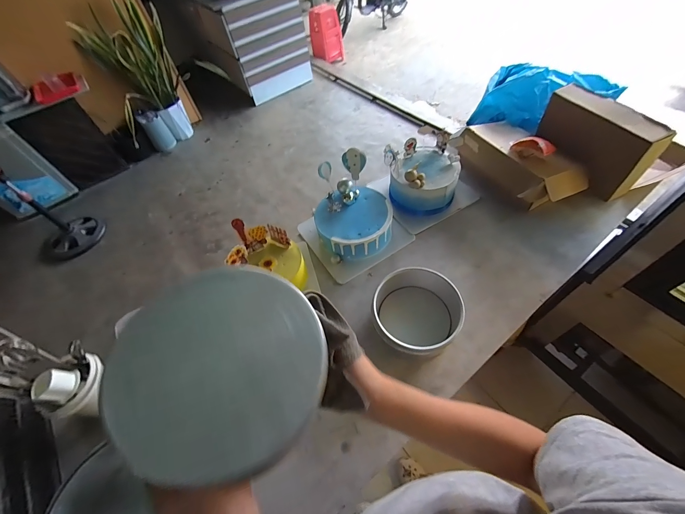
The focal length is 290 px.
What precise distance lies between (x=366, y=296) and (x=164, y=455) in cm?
59.8

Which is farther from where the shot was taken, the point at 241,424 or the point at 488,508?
the point at 488,508

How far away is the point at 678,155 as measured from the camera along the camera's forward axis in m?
0.904

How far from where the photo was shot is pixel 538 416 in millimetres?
1111

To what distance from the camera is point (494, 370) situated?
118.3 centimetres

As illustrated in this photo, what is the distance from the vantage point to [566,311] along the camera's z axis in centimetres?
95.5

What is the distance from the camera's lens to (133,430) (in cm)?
21.2

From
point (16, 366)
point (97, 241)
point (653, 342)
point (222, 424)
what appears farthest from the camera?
point (97, 241)

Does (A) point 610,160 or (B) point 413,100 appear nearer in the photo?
(A) point 610,160

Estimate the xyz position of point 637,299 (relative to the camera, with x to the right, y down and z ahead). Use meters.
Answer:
(0.748, 0.108, 0.740)

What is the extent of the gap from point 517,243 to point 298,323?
76.2 cm

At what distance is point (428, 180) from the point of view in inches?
33.04

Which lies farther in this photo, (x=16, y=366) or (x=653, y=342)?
(x=653, y=342)

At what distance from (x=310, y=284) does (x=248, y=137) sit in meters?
2.141

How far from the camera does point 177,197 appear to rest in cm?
220.5

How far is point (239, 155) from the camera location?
2388mm

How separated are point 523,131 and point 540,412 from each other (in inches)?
40.31

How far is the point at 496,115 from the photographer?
1.002 meters

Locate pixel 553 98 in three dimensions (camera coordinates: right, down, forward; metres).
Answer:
(0.637, -0.479, 0.879)

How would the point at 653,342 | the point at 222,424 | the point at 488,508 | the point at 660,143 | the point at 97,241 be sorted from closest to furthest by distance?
the point at 222,424, the point at 488,508, the point at 660,143, the point at 653,342, the point at 97,241

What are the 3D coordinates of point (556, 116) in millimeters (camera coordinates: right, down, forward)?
(654, -429, 891)

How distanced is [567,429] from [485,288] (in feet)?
1.570

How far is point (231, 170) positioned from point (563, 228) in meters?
2.205
